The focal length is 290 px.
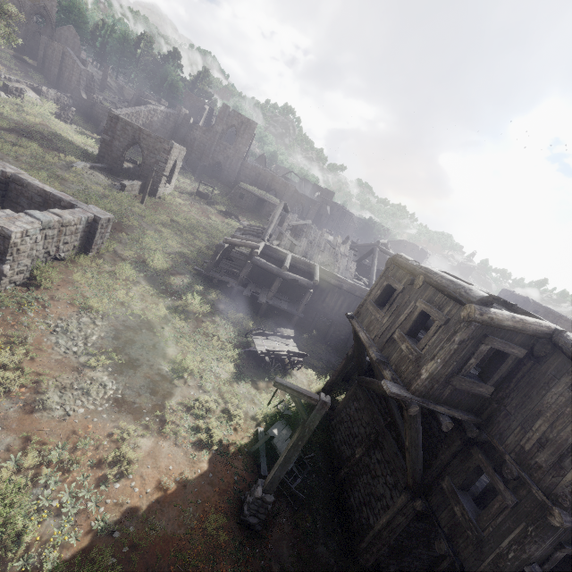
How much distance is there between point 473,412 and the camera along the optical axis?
7.72 m

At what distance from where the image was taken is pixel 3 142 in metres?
20.5

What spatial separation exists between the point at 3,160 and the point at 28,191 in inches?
313

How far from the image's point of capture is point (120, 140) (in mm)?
27172

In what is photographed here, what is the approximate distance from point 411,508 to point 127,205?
2492cm

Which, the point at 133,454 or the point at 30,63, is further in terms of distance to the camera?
the point at 30,63

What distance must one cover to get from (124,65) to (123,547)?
97.3 metres

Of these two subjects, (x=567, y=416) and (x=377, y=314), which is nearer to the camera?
(x=567, y=416)

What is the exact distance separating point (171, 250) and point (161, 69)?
278ft

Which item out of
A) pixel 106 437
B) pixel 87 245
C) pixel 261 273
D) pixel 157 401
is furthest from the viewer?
pixel 261 273

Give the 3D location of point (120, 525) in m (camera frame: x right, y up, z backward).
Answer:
(-4.03, -5.82, -6.96)

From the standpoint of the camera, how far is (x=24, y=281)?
37.7 ft

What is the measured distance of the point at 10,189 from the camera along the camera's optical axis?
47.1 feet

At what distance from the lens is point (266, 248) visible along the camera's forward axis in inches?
834

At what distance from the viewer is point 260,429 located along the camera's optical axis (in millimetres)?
11453

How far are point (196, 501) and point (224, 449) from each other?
199cm

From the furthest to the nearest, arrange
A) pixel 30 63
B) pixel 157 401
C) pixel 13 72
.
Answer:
pixel 30 63 → pixel 13 72 → pixel 157 401

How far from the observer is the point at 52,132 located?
25609mm

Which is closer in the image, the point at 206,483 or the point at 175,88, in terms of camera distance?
the point at 206,483

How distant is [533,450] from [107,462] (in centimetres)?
1060

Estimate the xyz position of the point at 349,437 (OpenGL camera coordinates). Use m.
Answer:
(2.68, -6.36, -12.02)

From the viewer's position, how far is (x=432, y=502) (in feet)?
26.3

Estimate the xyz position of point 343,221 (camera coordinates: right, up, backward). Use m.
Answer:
(15.13, 17.01, -75.06)
